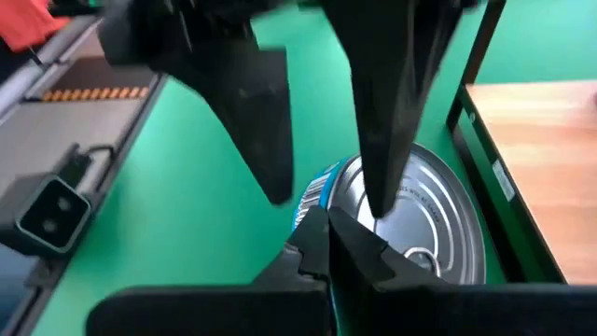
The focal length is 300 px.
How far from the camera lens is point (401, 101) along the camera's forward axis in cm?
8.6

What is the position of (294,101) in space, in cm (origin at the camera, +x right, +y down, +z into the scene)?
(-0.4, -7.4, 33.9)

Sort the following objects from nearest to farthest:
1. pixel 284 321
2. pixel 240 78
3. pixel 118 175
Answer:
pixel 284 321
pixel 240 78
pixel 118 175

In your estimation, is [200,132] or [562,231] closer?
[562,231]

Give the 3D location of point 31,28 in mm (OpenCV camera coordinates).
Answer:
(-1829, -953, 2064)

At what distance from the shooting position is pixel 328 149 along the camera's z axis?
0.283 meters

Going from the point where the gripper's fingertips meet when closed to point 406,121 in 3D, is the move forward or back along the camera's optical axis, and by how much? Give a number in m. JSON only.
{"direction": "back", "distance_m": 0.019}

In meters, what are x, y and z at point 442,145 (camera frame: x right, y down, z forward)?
(0.129, -0.020, 0.270)

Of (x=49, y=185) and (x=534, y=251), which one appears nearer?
(x=534, y=251)

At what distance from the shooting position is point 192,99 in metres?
0.365

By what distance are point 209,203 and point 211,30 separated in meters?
0.173

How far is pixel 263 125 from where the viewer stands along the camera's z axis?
11.5 centimetres

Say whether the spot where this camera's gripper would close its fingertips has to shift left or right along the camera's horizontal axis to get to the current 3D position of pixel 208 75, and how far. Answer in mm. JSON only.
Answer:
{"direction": "left", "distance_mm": 42}

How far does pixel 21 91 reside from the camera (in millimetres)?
1916

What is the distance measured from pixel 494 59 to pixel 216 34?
35.7 cm

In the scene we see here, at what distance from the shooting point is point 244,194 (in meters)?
0.258

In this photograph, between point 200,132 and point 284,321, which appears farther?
point 200,132

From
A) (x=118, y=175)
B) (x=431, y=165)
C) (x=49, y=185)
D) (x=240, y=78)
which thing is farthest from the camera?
(x=118, y=175)

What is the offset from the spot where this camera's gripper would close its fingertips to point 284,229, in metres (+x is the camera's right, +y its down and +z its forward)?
(-0.020, 0.029, 0.123)

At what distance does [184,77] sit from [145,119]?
0.273 metres

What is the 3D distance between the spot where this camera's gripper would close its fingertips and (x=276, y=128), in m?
0.039

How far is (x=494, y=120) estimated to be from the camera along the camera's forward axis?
0.215 metres

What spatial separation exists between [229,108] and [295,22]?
1.327ft

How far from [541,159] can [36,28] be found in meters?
2.900

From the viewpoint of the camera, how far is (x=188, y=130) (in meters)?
0.325

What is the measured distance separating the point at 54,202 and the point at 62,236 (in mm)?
26

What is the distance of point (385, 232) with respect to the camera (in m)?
0.127
